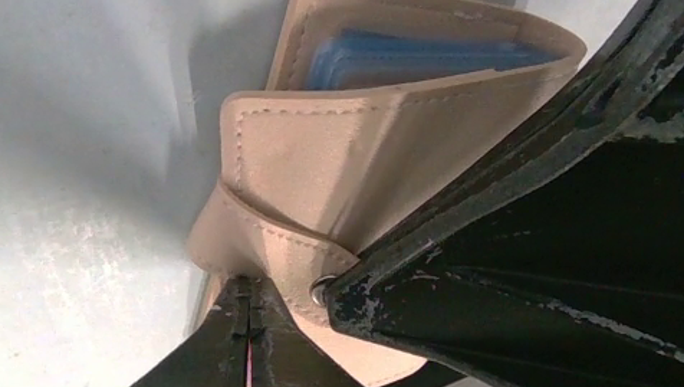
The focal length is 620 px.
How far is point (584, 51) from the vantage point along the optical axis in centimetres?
14.9

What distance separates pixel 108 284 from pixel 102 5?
66 millimetres

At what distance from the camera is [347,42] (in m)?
0.13

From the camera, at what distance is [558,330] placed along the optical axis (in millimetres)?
123

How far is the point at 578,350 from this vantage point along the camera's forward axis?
0.12 meters

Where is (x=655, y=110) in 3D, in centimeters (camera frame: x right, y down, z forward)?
(4.3, -1.2, 9.3)

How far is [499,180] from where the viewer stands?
0.11 meters

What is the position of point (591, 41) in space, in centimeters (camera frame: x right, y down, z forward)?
(6.4, -4.0, 17.3)

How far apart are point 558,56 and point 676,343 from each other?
69 mm

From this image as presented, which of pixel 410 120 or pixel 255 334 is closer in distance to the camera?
pixel 255 334

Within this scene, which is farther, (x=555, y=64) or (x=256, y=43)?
(x=555, y=64)

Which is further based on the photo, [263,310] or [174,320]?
[174,320]

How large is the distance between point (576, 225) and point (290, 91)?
60mm

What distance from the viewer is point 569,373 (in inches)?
4.96

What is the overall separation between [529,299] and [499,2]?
0.07 meters

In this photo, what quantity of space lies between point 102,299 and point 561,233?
0.329 ft

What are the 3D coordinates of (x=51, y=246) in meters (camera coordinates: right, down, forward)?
(-0.062, 0.011, 0.125)

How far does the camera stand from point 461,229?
0.399ft

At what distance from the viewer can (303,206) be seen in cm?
13.6

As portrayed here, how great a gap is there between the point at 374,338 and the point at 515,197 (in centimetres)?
5.1

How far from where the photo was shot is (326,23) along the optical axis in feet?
0.41

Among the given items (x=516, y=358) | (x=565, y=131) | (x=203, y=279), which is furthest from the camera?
(x=203, y=279)

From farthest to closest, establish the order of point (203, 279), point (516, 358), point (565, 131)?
1. point (203, 279)
2. point (516, 358)
3. point (565, 131)
